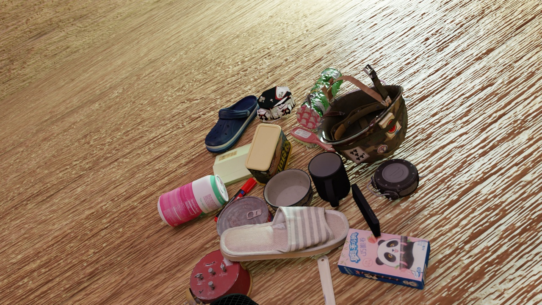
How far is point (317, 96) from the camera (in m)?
1.071
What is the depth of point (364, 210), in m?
0.794
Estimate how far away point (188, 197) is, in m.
0.951
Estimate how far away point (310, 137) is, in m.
1.015
